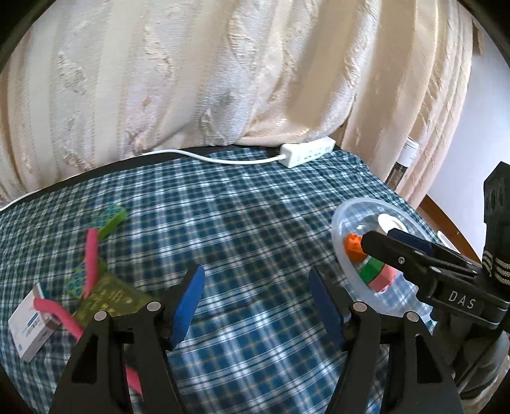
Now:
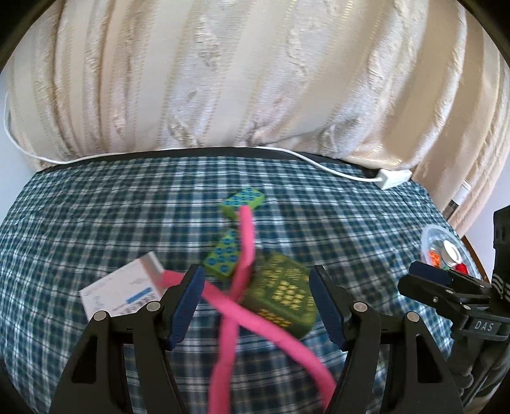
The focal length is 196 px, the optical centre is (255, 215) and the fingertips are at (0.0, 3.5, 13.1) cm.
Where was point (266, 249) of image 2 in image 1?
[118, 268]
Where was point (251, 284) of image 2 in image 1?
[79, 307]
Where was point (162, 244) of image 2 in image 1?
[50, 274]
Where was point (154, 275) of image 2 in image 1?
[39, 302]
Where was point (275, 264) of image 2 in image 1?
[102, 287]
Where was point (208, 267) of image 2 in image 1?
[69, 292]
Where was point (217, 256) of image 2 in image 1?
[75, 280]
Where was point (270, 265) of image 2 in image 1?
[98, 287]
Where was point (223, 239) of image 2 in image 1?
[81, 264]
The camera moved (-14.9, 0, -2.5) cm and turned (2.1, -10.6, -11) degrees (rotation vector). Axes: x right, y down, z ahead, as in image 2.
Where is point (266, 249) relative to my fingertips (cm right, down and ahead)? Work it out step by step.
In image 1: (118, 268)
Lens distortion: too large to triangulate
Depth ≈ 23.7 cm
Right of the camera = (x - centre x) · depth / focal length = (266 - 255) · 23.7 / 196 = 1.3 cm
Down from the camera = (y - centre y) · depth / focal length = (249 - 215) · 23.7 / 196 = 4.1 cm
Offset = (right, down, depth) - fingertips = (1.3, 4.1, 23.7) - (0.0, 3.5, 13.1) = (1.3, 0.6, 10.6) cm
If I closed now, would that point be between the fingertips? no
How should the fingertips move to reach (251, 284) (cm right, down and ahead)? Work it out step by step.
In image 1: (79, 307)
Lens distortion: too large to triangulate
Depth ≈ 16.2 cm
Right of the camera ≈ -0.4 cm
Down from the camera ≈ 5.9 cm
Offset = (right, down, depth) - fingertips = (-0.4, 5.9, 16.2) - (0.0, 3.5, 13.1) = (-0.4, 2.4, 3.1) cm
If I closed now, would that point be between the fingertips? no
